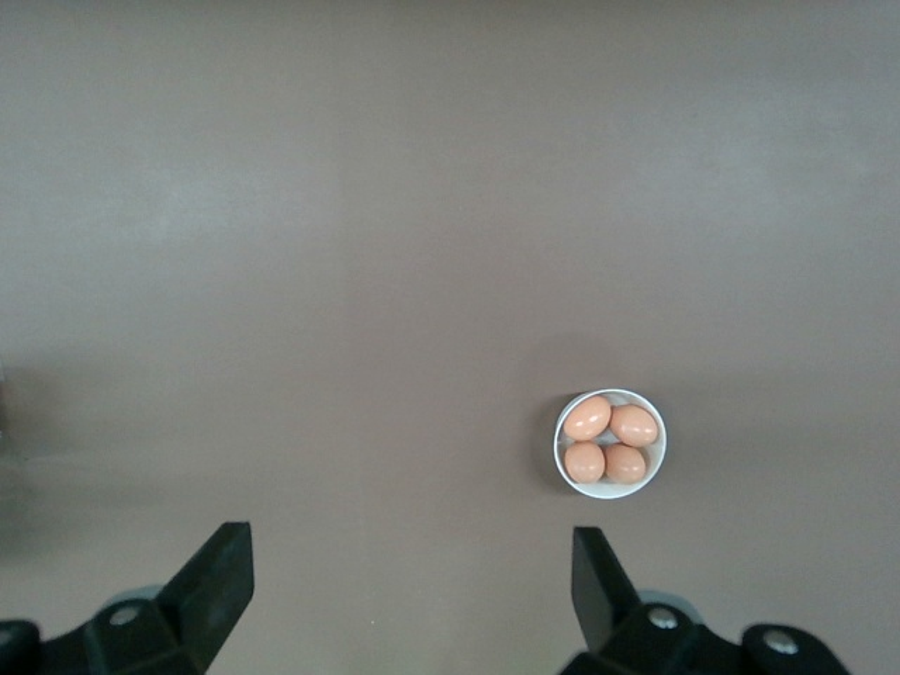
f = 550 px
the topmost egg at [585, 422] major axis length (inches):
2.1
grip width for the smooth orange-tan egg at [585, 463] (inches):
1.7
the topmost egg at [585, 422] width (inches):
1.5
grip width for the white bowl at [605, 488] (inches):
4.7
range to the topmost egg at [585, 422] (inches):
22.6
